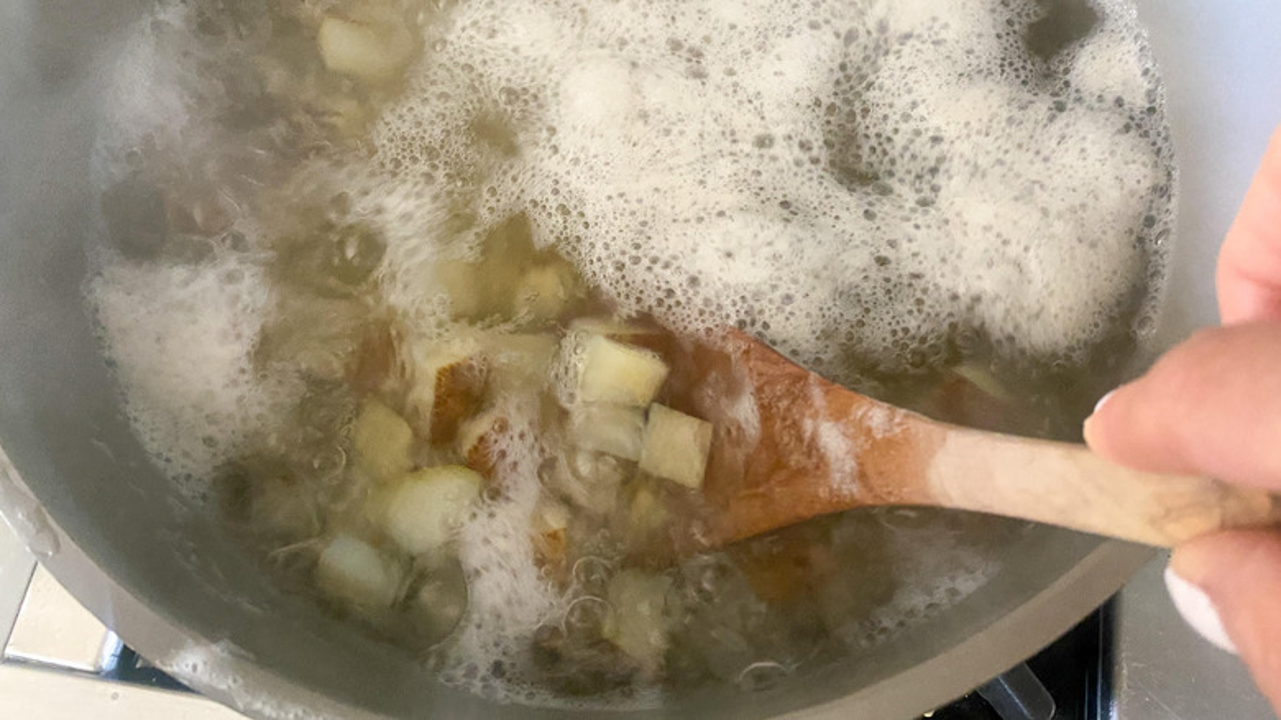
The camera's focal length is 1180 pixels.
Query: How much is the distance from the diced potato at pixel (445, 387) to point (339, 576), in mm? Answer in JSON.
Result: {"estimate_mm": 40}
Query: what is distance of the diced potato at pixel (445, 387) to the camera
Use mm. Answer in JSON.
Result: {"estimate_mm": 223}
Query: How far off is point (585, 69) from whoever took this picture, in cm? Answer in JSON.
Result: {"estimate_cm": 25.4}
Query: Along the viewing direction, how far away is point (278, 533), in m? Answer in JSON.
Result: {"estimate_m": 0.221}
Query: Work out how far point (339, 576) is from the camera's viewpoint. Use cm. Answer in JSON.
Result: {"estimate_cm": 21.6}
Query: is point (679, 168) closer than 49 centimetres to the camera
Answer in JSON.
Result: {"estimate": true}
